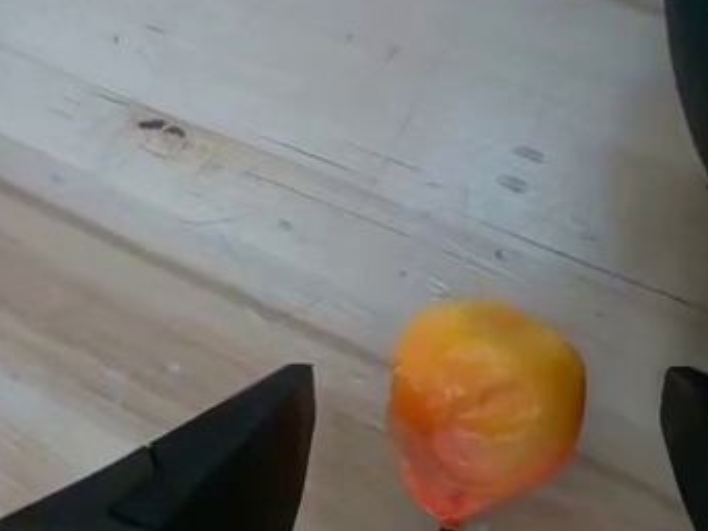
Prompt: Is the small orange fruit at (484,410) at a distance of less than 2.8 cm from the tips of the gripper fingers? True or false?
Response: True.

